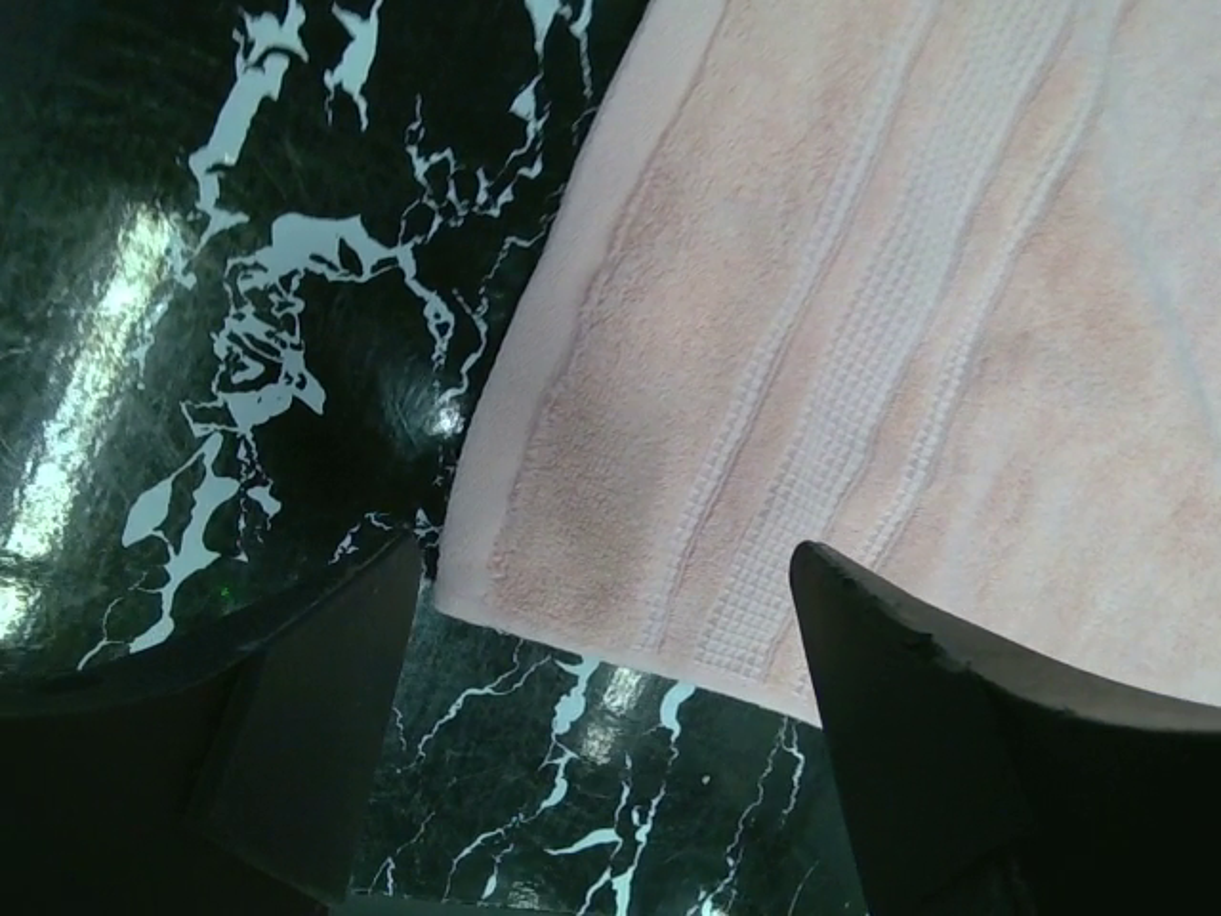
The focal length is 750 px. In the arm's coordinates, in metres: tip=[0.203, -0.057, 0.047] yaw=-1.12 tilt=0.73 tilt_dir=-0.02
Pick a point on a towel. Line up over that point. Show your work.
Towel: pixel (874, 287)
Where the gripper would land: (538, 501)
Offset right in the image ≈ 0.101 m
Offset up in the image ≈ 0.055 m
Image right, in the arm's axes = (cos(yaw), sin(yaw)) = (cos(-1.12), sin(-1.12)) = (0.436, -0.900)
Image up, in the arm's axes = (-sin(yaw), cos(yaw)) = (0.900, 0.436)
Move = offset right × image right + offset up × image up = 0.101 × (0.436, -0.900) + 0.055 × (0.900, 0.436) = (0.094, -0.067) m
Target = tip + move = (0.203, -0.057) + (0.094, -0.067) = (0.297, -0.124) m
Distance to move = √(0.094² + (-0.067)²) = 0.115 m
Already lined up (within 0.02 m)? 0.115 ≥ 0.02, so no
